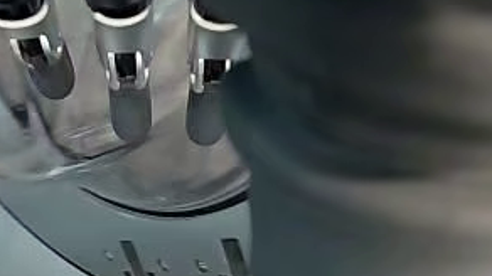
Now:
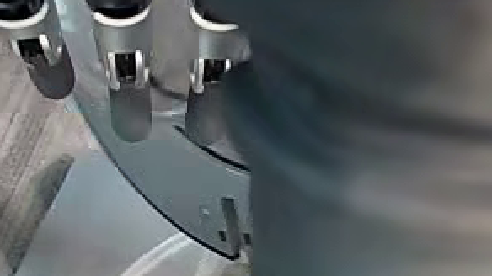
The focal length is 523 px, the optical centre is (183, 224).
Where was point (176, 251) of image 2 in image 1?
out of view
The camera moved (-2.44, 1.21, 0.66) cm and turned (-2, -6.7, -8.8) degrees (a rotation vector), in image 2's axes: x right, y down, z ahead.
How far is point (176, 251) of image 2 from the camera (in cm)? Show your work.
Match in image 1: out of view, so can't triangulate
Depth by eye ≈ 40.9 cm
